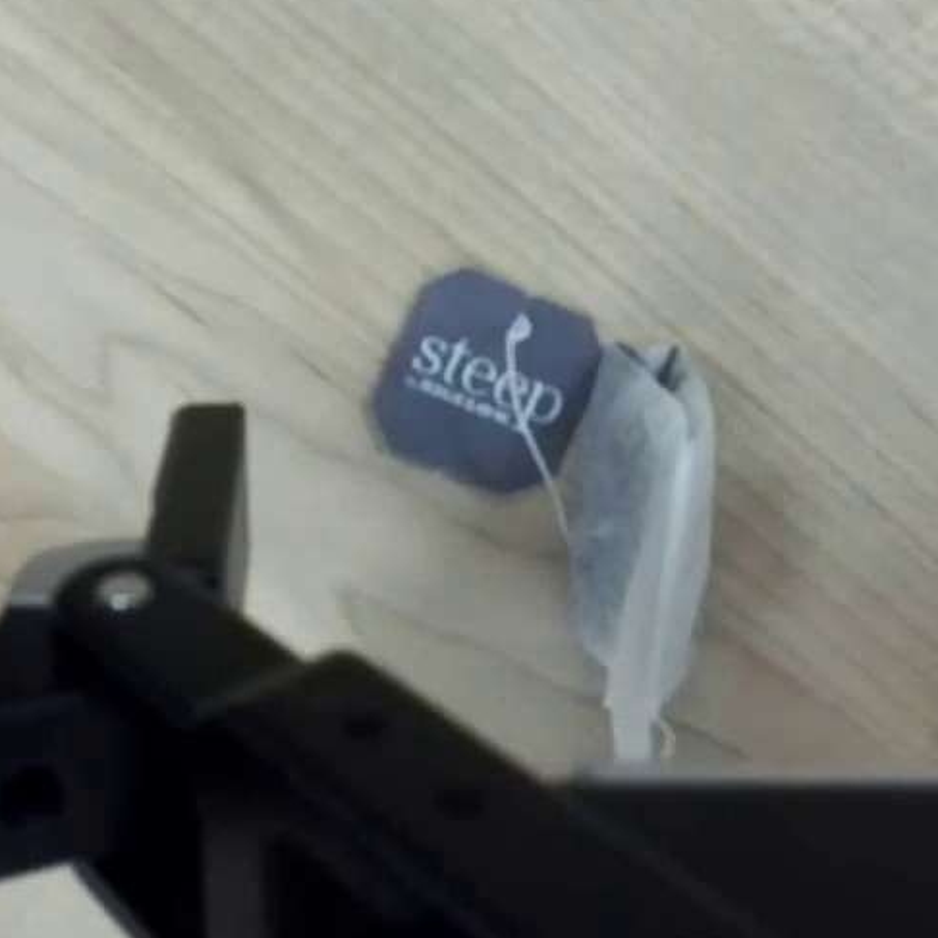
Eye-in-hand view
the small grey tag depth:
0.194 meters
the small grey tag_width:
0.027 meters
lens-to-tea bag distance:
0.179 meters
